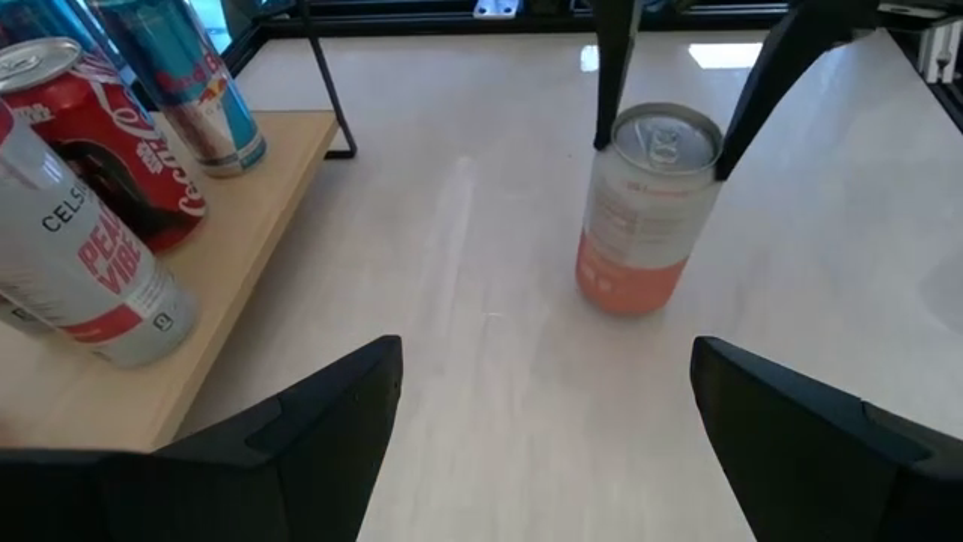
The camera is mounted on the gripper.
(1) How far forward must the end effector still travel before its fingertips come level with the pink can seen at (640, 213) (centimetres)? Round it. Answer in JSON.
Solution: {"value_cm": 14}
(2) Work out how far left or right the pink can seen at (640, 213) is from the claw. Use centimetres. Round it. Answer in JSON. Positive means right.
Solution: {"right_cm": 7}
